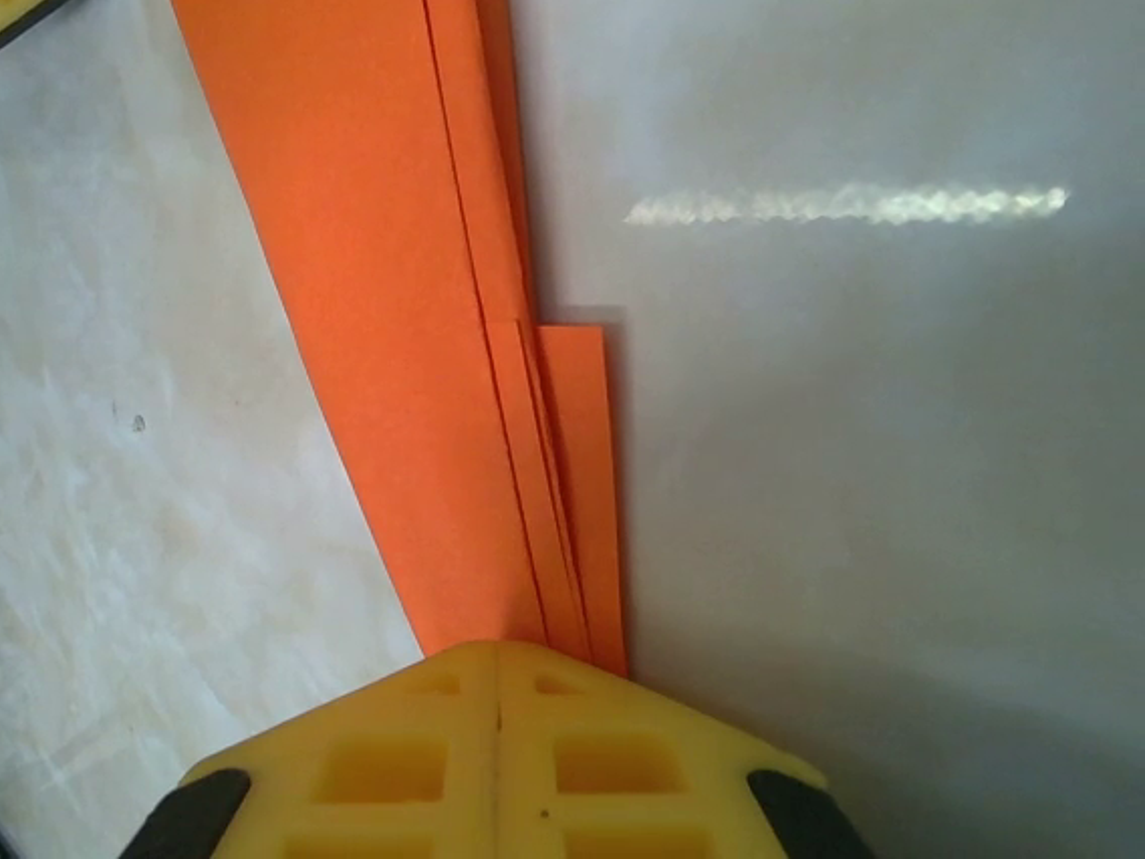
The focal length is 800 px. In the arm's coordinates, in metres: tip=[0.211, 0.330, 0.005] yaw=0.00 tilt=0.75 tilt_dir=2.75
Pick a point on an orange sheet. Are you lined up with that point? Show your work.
Orange sheet: at (345, 13)
Spot straight below the gripper: (511, 679)
Error right in the picture ≈ -0.013 m
Error up in the picture ≈ 0.074 m
Picture right, in the arm's axes = (cos(yaw), sin(yaw)) = (cos(0.00), sin(0.00)) = (1.000, 0.000)
Picture up, in the arm's axes = (-sin(yaw), cos(yaw)) = (0.000, 1.000)
Move = error right × picture right + error up × picture up = -0.013 × (1.000, 0.000) + 0.074 × (0.000, 1.000) = (-0.013, 0.074) m
Target = tip + move = (0.211, 0.330) + (-0.013, 0.074) = (0.198, 0.404) m
Distance to move = √((-0.013)² + 0.074²) = 0.075 m
Lined up (within 0.02 m)? 0.075 ≥ 0.02, so no
